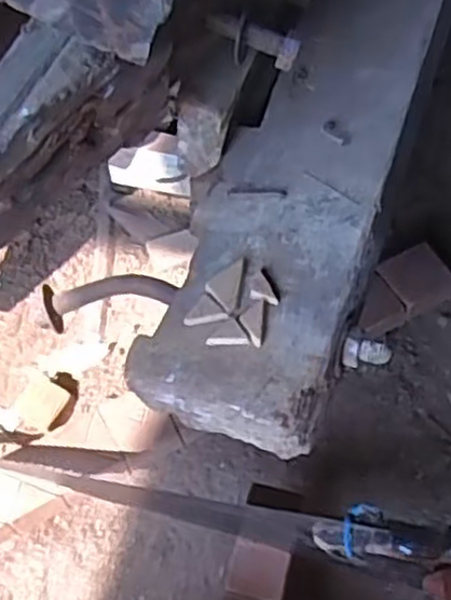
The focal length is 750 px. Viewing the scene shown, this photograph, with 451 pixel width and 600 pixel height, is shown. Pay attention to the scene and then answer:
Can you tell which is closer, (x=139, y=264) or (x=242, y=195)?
(x=242, y=195)

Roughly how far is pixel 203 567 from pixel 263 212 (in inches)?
11.94

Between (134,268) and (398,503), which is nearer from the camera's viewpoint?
(398,503)

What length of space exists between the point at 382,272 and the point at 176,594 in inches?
12.66

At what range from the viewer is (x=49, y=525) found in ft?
2.098

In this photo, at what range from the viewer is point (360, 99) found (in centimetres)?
51.6

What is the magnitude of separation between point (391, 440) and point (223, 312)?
0.293 m

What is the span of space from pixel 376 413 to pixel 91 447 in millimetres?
245

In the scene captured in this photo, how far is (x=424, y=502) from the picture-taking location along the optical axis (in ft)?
2.088

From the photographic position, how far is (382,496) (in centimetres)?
64.1

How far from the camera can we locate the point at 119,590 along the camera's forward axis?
24.16 inches

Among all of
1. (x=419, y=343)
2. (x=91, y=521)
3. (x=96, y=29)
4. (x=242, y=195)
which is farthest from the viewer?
(x=419, y=343)

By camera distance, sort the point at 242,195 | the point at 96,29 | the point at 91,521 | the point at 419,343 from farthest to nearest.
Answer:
the point at 419,343 > the point at 91,521 > the point at 242,195 > the point at 96,29

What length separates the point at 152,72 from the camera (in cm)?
37.7

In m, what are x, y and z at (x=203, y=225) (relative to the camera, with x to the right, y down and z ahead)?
(-0.014, -0.048, 0.474)

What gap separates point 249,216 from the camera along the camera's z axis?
473 millimetres

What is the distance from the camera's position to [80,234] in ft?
2.486

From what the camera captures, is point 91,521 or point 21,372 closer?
point 91,521

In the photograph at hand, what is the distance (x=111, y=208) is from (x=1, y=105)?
43.1cm

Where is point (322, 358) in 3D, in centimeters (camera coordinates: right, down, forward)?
(5.3, 3.2, 41.8)

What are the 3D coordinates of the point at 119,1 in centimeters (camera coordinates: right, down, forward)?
(-4.4, -12.4, 30.5)

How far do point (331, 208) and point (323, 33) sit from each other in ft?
0.571

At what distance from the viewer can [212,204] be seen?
0.478 meters
